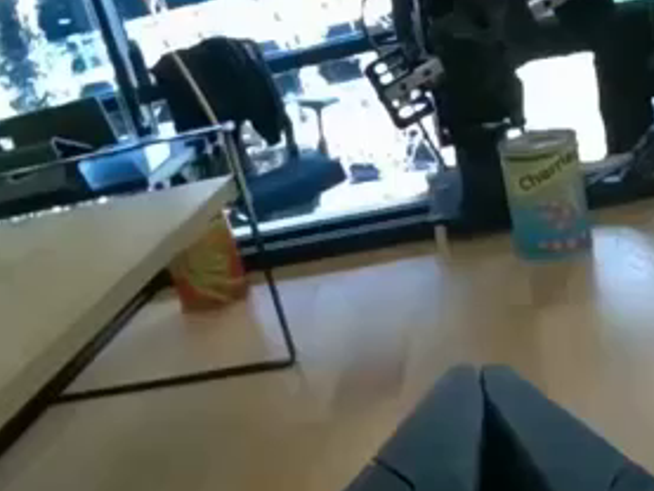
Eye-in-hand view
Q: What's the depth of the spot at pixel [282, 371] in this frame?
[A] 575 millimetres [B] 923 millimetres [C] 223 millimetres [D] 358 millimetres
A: [A]
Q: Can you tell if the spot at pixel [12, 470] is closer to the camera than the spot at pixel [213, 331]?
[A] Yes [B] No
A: [A]
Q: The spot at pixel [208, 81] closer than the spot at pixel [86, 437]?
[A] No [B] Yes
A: [A]
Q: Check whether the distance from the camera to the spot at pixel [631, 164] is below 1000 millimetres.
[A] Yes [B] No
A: [A]
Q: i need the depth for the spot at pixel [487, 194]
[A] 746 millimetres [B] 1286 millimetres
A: [A]
